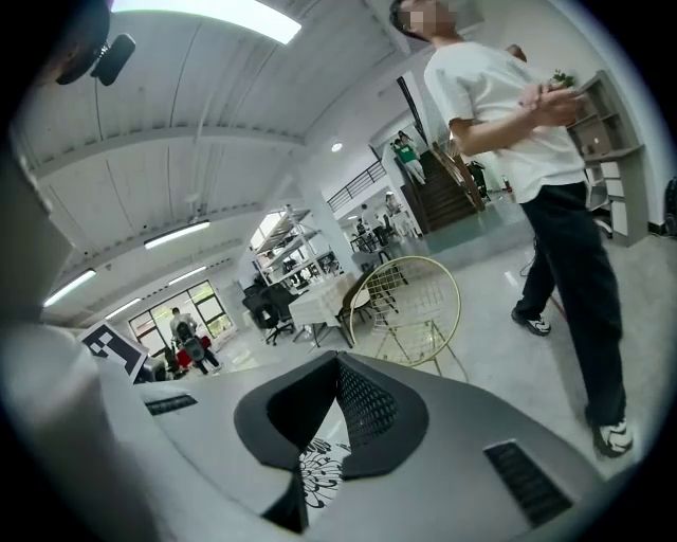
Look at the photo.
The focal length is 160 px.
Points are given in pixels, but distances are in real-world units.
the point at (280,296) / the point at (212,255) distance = 3.37 m
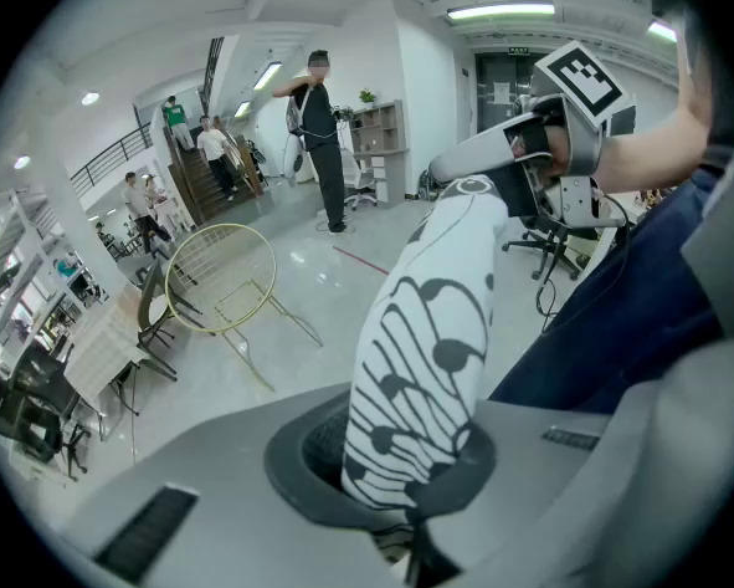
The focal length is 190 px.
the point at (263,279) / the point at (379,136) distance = 2.23 m
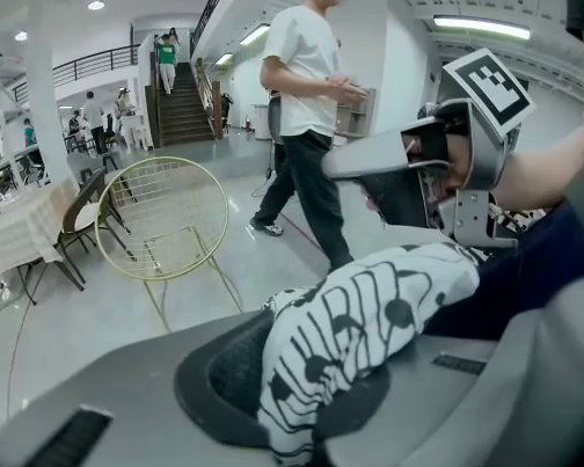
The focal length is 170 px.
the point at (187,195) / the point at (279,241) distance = 1.30 m
